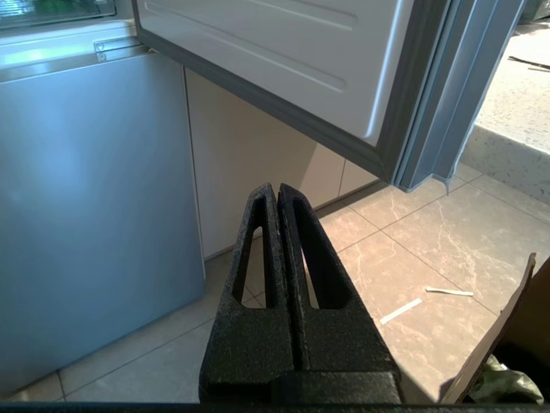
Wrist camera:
> Please tell me the depth of the point at (146,243) as seen from the camera. Report lengths in millimeters.
901
> Quick check: how far is the point at (470,207) from the point at (149,338)? Report lengths in millimeters.
1318
> Estimate the camera's range to the point at (243,17). Report lengths in millimeters.
415
